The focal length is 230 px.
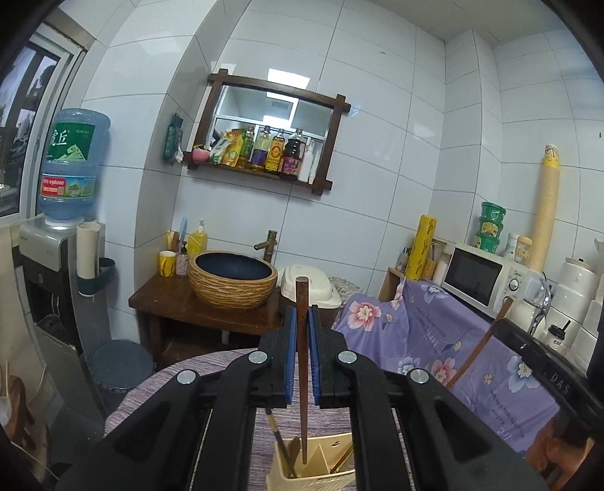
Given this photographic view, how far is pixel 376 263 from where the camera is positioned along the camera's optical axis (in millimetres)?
1357

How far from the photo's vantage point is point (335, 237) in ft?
4.160

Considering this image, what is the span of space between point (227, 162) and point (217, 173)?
0.121 m

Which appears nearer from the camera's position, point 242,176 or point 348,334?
point 348,334

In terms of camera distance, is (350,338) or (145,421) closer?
(145,421)

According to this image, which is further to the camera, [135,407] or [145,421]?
[135,407]

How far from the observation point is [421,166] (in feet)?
4.097

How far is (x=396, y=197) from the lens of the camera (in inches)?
50.10

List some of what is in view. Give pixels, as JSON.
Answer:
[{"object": "cream holder", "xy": [313, 474]}]

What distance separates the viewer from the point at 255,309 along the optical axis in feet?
2.970

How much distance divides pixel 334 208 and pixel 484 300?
89.0 cm

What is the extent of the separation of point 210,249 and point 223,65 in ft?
3.436

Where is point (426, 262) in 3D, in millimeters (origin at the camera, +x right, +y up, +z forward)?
(690, -51, 1165)

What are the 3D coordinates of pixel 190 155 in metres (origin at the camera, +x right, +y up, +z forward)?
(-0.543, 0.478, 0.960)

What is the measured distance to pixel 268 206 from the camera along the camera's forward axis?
1162 mm

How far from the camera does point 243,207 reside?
3.737 ft

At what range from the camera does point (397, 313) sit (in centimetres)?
104.6

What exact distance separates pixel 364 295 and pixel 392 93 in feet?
3.973
